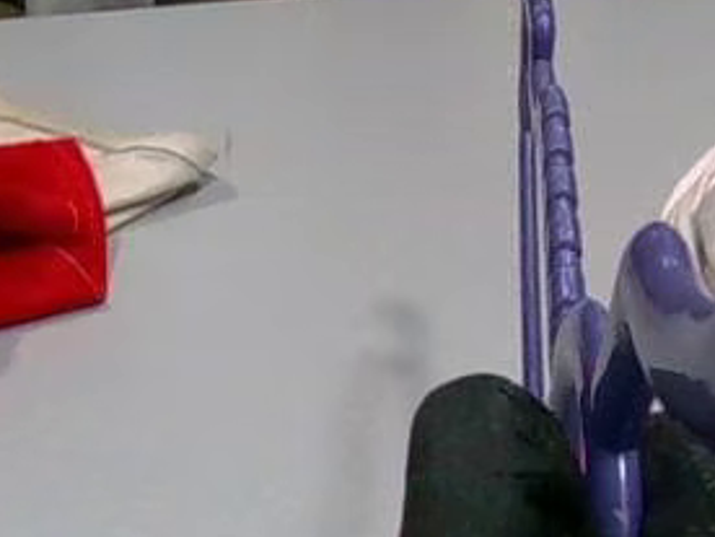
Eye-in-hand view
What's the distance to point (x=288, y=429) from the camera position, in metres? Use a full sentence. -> The estimated depth of point (x=288, y=429) from the camera is 0.322 m.
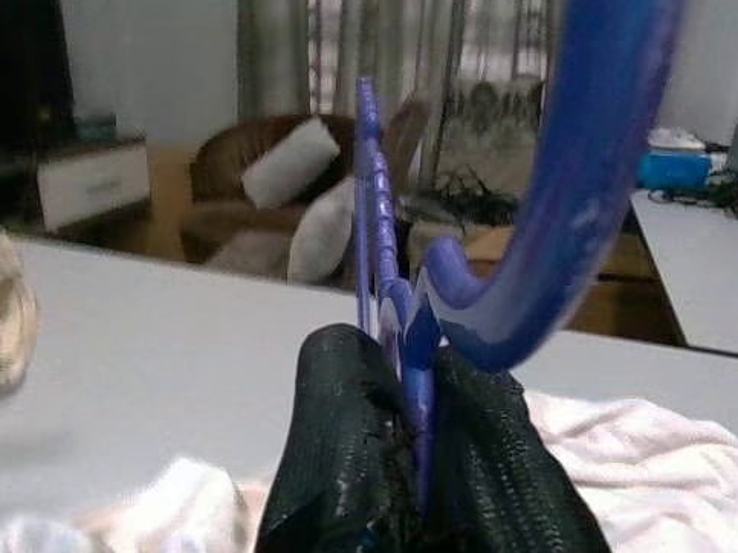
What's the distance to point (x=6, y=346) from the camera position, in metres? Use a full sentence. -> The estimated depth of point (x=6, y=346) from the camera is 0.578 m.
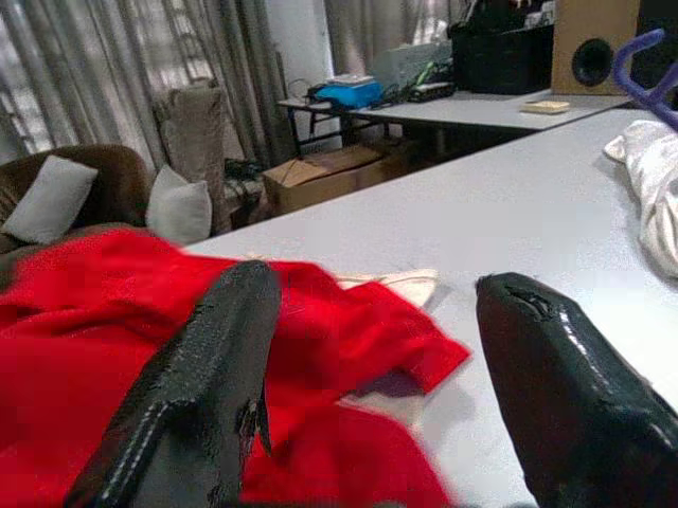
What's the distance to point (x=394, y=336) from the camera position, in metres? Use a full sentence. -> The estimated depth of point (x=394, y=336) from the camera is 0.268 m.
